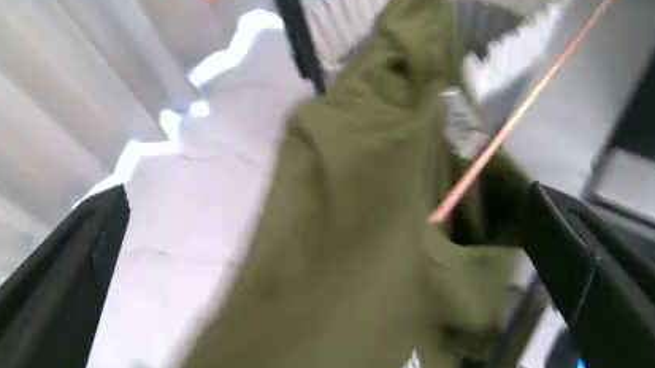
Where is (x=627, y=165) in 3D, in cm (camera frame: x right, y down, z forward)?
(28.3, -1.6, 51.1)

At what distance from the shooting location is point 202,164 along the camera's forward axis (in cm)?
154.2

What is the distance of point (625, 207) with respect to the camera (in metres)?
0.486

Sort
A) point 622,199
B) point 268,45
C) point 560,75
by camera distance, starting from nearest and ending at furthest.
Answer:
point 622,199, point 560,75, point 268,45

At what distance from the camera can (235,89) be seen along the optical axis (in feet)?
5.493

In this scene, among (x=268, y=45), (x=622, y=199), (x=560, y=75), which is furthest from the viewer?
(x=268, y=45)

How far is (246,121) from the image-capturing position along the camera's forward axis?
1598 mm

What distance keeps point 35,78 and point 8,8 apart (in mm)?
177

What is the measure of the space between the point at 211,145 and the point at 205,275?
0.432 meters

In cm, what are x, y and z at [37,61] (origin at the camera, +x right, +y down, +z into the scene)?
(-71.9, -30.6, 122.8)

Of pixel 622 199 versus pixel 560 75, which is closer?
pixel 622 199

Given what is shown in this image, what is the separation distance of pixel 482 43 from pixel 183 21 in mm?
868

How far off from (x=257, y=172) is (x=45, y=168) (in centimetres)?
59.6

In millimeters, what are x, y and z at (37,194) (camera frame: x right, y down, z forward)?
(-812, 28, 1368)

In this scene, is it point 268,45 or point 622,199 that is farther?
point 268,45

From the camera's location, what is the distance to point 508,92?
1120 mm

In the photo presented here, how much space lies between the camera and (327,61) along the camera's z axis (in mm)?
1185

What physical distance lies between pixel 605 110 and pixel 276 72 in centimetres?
93.7

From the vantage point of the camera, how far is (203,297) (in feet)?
4.291

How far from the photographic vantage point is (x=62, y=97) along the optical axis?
1.322m

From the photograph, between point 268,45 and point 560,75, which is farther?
point 268,45

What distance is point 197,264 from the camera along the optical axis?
4.492 ft

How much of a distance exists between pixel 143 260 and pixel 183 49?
0.673 m
